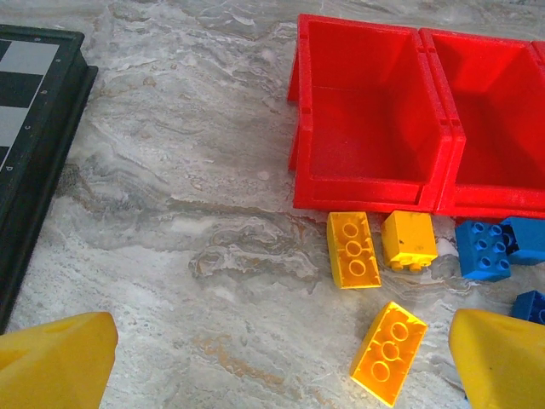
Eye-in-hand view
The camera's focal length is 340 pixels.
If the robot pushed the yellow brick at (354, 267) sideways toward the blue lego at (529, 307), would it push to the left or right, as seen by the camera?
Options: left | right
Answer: right
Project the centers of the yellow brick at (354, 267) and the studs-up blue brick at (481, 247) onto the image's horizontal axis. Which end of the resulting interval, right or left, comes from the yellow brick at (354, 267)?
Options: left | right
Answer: left
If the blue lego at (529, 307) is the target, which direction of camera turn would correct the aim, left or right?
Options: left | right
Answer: right
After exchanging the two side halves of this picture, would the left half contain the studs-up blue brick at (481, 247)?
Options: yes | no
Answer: yes
